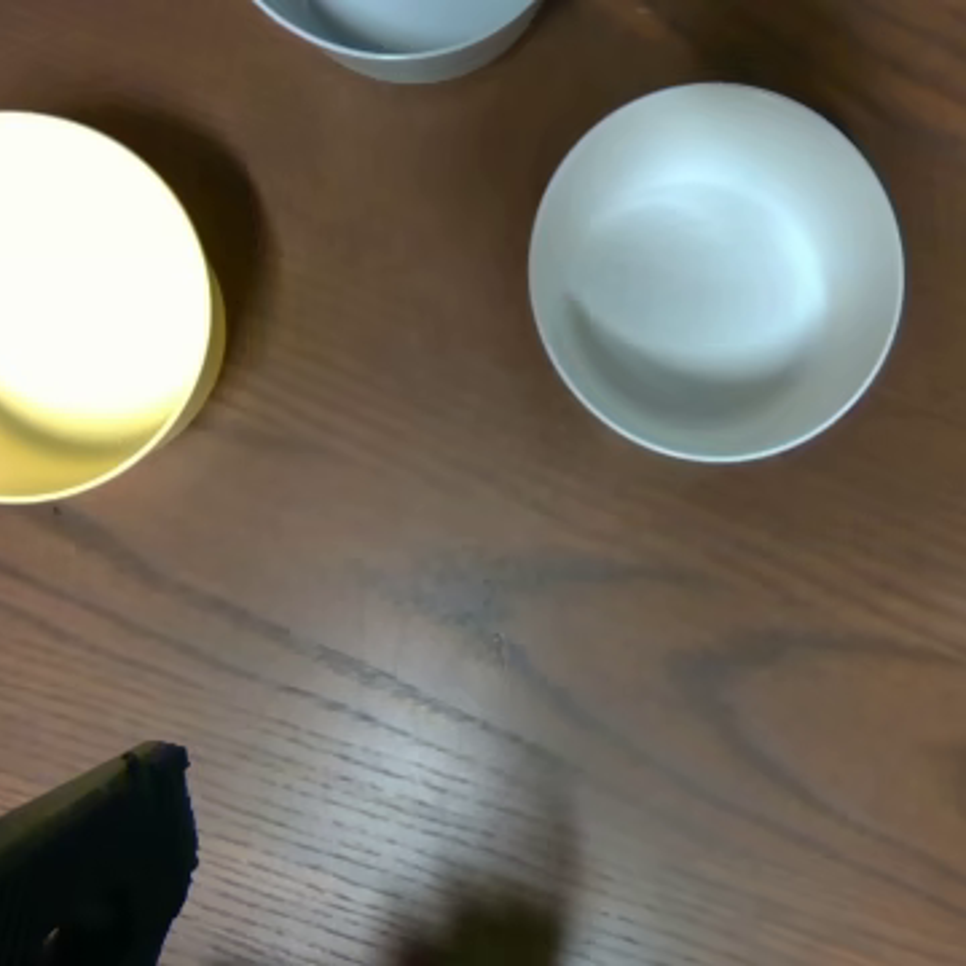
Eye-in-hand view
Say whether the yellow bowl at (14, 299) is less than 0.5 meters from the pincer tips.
yes
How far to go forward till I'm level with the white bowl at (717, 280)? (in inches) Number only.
9.8
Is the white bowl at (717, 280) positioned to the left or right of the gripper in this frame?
right
